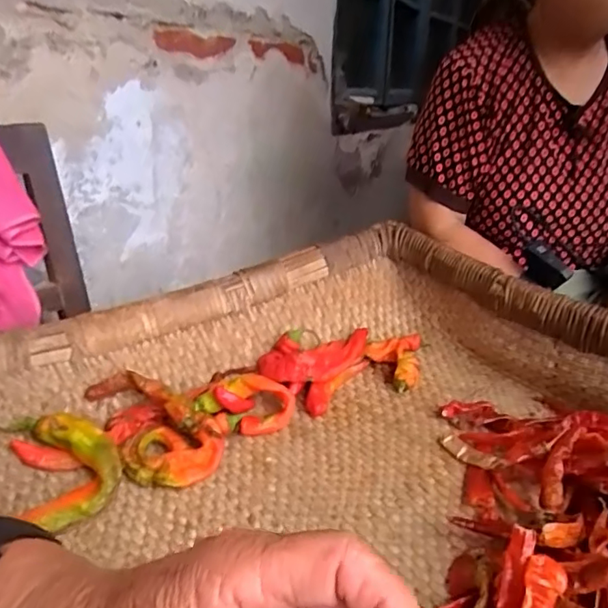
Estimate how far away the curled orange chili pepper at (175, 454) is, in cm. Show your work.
Edge pixels: (120, 453), (221, 460)
True span ≈ 8.4 cm
Span in the image = sqrt((221 - 120)^2 + (460 - 453)^2) = 101 px
Focal length ≈ 520 px
Distance = focal length * true span / span in the image = 520 * 8.4 / 101 = 43.2 cm
